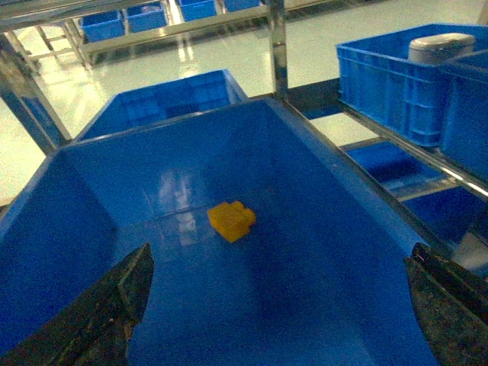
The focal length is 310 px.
Work out how far left or right the orange-yellow block is from the claw. (in centimetres)
=> 3.4 cm to the left
How far forward of the tool tip is the orange-yellow block, along the tool axis, in centimetres?
=> 31.4 cm
